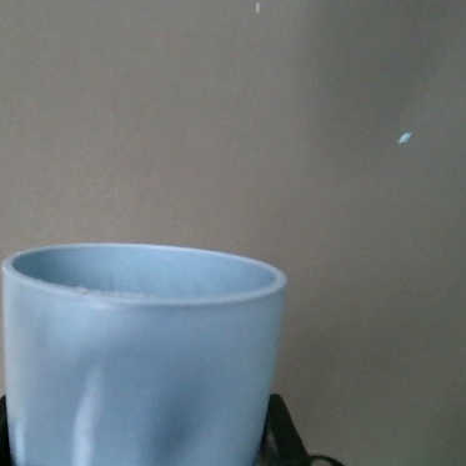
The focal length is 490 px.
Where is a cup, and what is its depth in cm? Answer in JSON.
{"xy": [141, 346], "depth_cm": 9.2}
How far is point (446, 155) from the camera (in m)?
0.38
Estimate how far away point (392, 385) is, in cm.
45.5
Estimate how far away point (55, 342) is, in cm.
9.5
